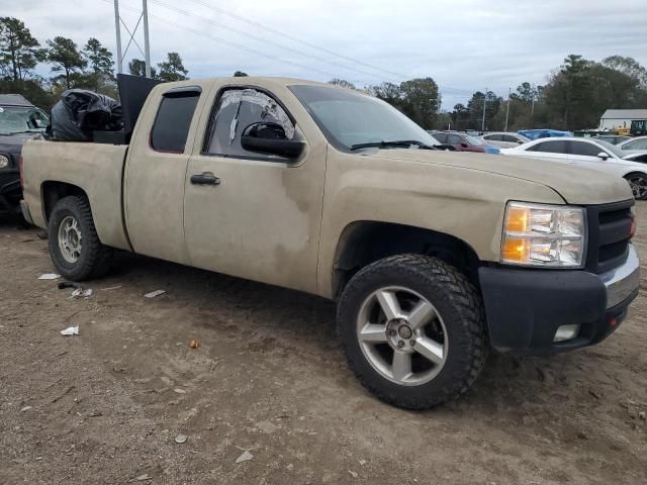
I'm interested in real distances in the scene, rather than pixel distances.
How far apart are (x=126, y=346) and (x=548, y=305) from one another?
2.81 m

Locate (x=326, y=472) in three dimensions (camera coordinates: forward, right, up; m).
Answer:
(2.45, 0.01, -1.06)

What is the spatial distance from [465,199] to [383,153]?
0.71 metres

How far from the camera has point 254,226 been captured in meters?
3.50

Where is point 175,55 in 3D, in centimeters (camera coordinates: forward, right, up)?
(6319, -1770, 2242)

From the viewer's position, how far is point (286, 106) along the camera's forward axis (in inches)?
137

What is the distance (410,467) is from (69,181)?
4.05 meters

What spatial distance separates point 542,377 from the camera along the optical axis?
11.2 feet

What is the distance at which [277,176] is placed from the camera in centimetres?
337

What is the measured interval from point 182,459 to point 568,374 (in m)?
2.47

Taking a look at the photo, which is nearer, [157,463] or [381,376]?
[157,463]

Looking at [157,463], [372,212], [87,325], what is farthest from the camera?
[87,325]

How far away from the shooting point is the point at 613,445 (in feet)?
8.84

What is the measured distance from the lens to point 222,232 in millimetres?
3678

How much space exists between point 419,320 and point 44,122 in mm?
9139

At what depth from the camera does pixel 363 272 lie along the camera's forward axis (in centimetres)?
301

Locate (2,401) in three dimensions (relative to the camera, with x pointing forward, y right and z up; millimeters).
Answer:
(2996, -1819, -902)

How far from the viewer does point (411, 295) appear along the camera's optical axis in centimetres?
295

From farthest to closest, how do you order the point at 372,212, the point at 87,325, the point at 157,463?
the point at 87,325
the point at 372,212
the point at 157,463

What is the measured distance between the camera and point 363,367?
3055 mm

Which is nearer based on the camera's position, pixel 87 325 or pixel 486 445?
pixel 486 445

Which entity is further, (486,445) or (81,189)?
(81,189)

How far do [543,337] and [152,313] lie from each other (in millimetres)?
3117
